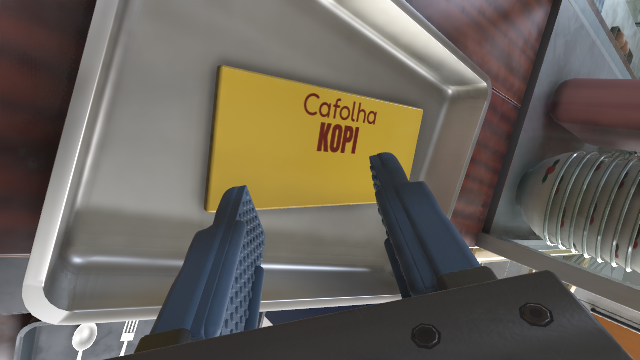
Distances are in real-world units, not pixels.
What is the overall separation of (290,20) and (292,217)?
0.155 meters

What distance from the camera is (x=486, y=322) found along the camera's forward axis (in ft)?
0.186

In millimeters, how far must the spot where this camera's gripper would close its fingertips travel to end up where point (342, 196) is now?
166

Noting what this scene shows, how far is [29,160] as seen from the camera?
18.5 cm

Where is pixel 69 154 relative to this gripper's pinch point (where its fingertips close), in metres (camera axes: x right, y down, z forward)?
(-0.111, -0.019, 0.004)

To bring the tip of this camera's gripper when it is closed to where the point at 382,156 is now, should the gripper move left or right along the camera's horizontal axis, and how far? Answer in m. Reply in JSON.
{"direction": "right", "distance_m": 0.027}

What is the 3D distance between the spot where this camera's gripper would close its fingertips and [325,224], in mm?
174

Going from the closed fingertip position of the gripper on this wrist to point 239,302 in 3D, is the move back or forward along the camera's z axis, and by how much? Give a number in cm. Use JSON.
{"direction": "back", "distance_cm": 4.3}

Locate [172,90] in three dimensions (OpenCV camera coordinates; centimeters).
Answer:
(-9.1, -5.5, 21.6)

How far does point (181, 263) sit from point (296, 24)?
19.1 centimetres

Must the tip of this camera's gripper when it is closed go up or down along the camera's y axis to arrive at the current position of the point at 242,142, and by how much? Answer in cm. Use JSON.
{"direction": "up", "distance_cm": 3.4}

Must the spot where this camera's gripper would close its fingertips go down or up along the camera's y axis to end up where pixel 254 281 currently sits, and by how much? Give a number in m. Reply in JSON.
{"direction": "down", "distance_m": 0.029}

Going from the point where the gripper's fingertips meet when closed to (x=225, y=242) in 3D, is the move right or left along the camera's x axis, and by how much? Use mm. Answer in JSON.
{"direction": "left", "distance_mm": 28}

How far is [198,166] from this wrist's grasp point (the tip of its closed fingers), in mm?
117

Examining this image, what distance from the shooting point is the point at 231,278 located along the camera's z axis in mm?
101

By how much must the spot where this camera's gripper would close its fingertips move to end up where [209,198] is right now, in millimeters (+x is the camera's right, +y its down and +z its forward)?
(-73, 5, 86)

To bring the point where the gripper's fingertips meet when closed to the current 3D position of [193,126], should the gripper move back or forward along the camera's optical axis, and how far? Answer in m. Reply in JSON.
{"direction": "forward", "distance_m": 0.075}

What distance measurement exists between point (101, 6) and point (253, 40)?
10.3 cm

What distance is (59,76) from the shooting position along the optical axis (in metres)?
0.184

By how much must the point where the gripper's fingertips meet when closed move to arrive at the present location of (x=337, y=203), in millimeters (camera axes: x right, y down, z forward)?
(18, 14, 163)
